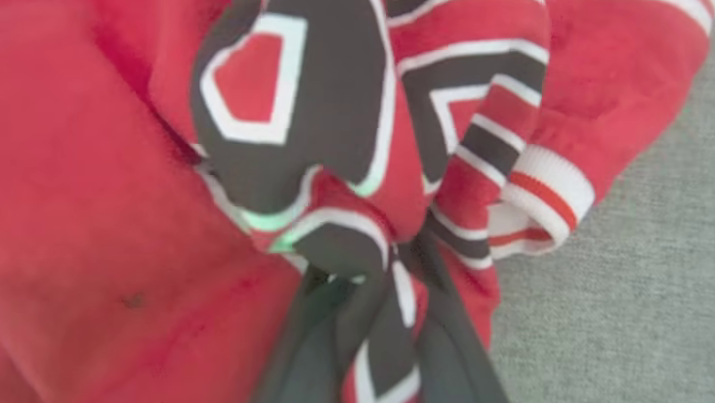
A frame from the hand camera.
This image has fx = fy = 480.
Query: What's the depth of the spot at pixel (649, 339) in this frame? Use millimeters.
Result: About 136 mm.
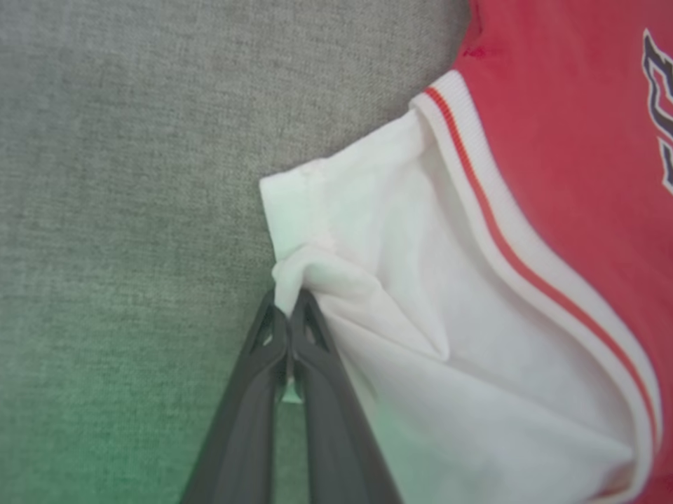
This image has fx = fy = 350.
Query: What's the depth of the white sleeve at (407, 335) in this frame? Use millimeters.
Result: About 97 mm.
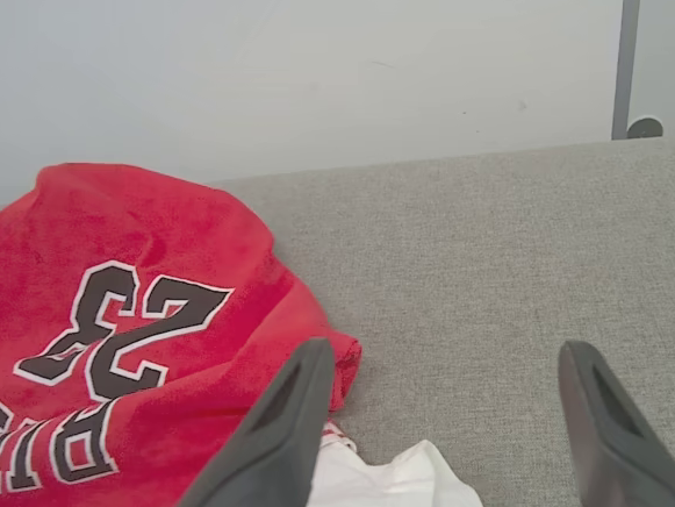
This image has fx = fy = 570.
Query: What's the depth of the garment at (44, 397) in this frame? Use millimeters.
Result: About 306 mm.
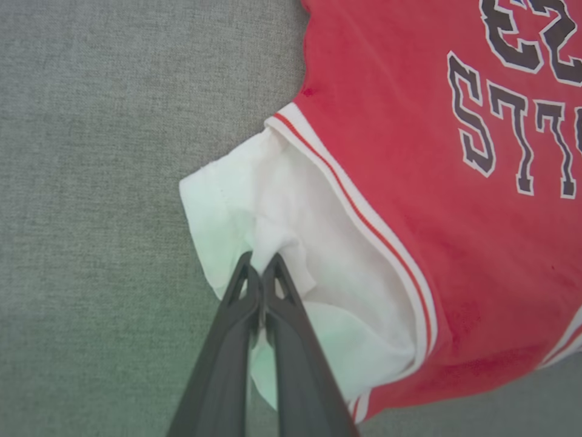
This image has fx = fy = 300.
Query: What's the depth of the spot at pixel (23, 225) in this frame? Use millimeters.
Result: About 110 mm.
